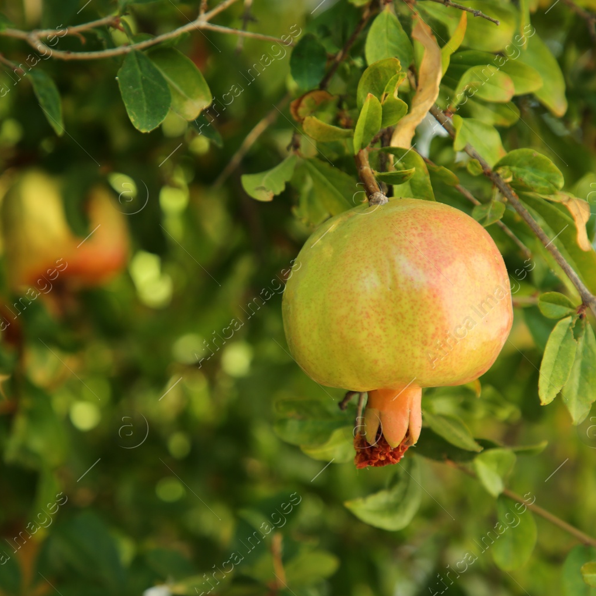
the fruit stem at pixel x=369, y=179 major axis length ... 19mm
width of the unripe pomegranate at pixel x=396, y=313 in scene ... 86mm
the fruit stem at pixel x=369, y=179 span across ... 5mm
